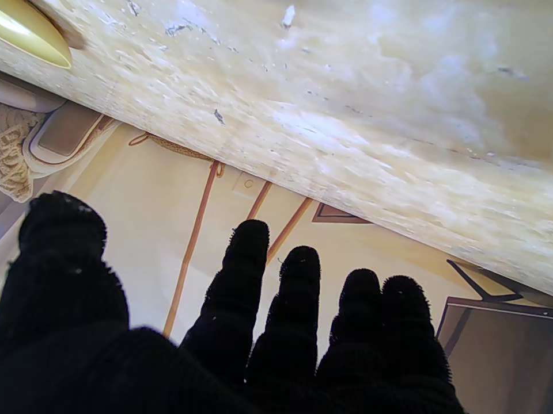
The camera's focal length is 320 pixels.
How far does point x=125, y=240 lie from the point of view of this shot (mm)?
approximately 525 mm
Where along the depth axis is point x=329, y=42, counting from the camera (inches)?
approximately 4.8 in
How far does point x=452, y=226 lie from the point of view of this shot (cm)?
approximately 29.8 cm
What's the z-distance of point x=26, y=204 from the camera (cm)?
approximately 53.9 cm
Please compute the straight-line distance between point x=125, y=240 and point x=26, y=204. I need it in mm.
approximately 196 mm
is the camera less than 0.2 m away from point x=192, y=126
no
